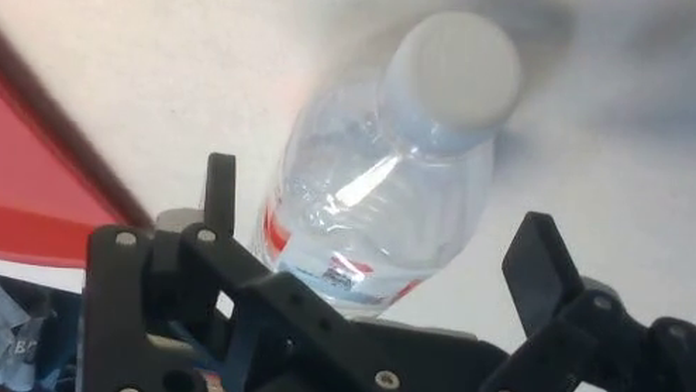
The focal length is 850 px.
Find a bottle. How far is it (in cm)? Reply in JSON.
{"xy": [400, 175], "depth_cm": 23.9}
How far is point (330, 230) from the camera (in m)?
0.262
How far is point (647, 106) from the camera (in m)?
0.252
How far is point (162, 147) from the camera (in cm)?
38.5
